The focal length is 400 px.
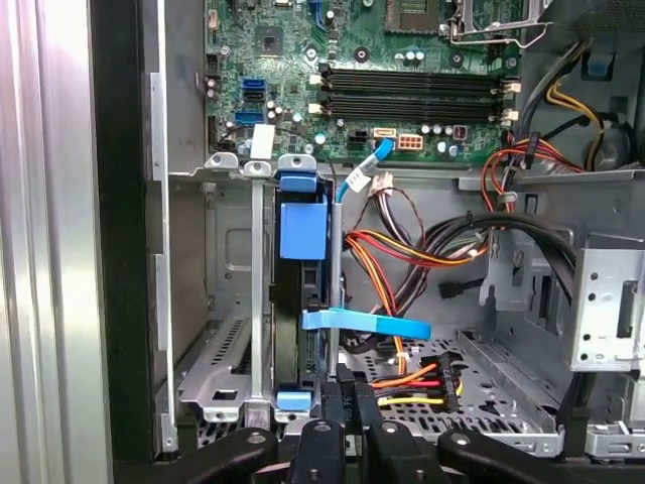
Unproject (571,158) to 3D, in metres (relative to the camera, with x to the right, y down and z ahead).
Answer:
(0.212, -0.075, 0.335)

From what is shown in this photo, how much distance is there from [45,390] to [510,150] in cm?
44.5

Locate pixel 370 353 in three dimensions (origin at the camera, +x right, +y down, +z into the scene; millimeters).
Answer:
(37, 82, 307)

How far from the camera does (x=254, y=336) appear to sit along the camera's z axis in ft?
0.639

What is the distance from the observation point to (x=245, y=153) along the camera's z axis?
1.028 feet

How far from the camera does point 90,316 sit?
35.1cm

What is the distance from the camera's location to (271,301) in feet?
0.637

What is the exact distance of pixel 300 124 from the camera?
314 mm

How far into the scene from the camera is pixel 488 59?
1.022 ft

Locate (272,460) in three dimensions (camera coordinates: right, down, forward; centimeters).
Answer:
(-1.3, 5.4, 10.1)

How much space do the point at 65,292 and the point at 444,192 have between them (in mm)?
342

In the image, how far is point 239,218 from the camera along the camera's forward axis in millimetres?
338

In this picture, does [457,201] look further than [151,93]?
Yes

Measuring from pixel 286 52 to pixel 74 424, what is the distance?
14.88 inches

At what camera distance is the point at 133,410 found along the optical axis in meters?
0.178

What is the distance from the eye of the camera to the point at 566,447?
192mm

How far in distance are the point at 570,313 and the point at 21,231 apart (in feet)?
1.340

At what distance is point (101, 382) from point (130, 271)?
25.1cm

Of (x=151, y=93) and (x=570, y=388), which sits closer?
(x=151, y=93)

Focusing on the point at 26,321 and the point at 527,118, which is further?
the point at 26,321

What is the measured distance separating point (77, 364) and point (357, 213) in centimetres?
28.6

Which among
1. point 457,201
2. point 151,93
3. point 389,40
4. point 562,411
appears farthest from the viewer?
point 457,201

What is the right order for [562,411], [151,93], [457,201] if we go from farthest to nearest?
[457,201] → [562,411] → [151,93]
